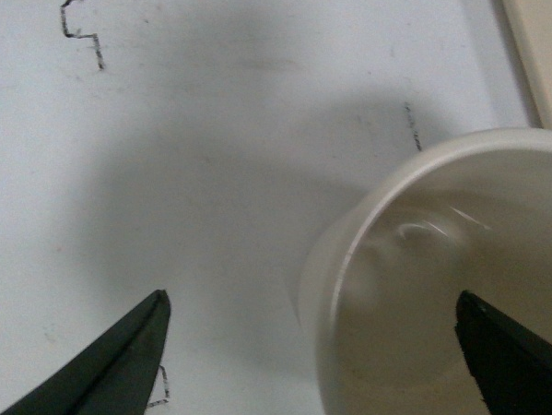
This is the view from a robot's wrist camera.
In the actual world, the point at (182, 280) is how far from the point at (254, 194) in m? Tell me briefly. Around 0.049 m.
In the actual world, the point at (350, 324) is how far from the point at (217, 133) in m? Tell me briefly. Around 0.102 m.
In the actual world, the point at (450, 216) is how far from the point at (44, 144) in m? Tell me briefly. Around 0.181 m.
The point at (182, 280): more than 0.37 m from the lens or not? Nope.
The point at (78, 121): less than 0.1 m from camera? Nope.
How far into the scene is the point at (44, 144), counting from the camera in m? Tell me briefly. Approximately 0.162 m.
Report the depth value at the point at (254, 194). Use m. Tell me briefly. The point at (254, 194) sits about 0.164 m away.
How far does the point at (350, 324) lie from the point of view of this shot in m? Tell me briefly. Roughly 0.156 m.
